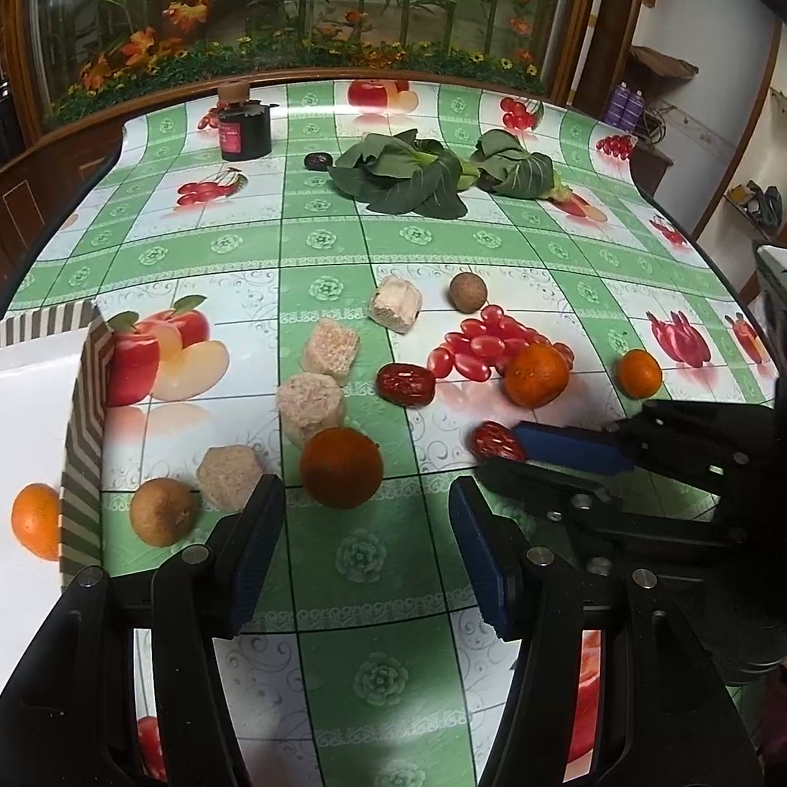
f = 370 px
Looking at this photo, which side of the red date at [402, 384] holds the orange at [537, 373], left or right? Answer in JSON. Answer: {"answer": "right"}
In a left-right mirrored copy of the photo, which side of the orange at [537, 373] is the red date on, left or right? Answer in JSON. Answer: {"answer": "right"}
